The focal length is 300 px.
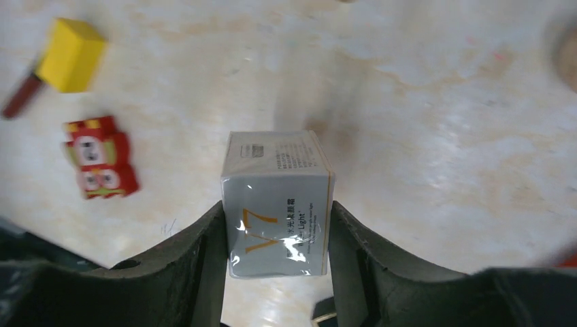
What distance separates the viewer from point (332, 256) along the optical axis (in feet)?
0.41

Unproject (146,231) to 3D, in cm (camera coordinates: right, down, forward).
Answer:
(-13.5, 6.2, 27.8)

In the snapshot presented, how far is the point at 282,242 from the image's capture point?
13.4cm

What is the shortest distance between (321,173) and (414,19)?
11.8cm

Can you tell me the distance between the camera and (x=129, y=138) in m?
0.25

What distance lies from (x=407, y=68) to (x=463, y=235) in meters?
0.12

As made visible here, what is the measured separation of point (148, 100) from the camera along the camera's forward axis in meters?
0.24

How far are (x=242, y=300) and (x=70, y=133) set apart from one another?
8.21 inches

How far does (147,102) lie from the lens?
0.24 m

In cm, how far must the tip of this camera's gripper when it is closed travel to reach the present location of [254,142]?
3.6

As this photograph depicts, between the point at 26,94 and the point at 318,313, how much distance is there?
1.038ft

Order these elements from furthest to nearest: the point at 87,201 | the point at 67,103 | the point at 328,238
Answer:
the point at 87,201 → the point at 67,103 → the point at 328,238

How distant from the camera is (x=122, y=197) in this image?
25.3 centimetres

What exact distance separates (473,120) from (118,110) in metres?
0.27

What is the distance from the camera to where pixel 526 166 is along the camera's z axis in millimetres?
177

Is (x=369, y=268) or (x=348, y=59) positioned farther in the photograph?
(x=348, y=59)

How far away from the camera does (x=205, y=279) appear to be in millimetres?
88

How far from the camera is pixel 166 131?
0.24 meters

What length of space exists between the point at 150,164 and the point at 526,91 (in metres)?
0.28

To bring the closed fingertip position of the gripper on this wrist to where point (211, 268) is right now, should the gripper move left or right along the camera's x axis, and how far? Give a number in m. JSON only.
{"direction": "left", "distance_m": 0.021}

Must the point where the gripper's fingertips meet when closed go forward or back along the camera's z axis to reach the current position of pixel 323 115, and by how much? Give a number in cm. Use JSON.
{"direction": "forward", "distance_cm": 5.3}

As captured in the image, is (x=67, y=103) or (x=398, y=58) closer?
(x=398, y=58)

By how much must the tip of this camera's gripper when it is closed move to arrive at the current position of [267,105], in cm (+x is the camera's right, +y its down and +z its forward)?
(-1.2, -6.3, 6.3)

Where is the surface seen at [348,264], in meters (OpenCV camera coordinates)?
(0.019, 0.032, 0.094)

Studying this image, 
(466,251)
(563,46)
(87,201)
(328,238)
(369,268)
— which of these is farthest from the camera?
(87,201)

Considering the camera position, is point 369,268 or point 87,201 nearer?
point 369,268

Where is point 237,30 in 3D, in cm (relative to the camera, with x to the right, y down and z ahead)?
(-3.5, -9.3, 20.2)
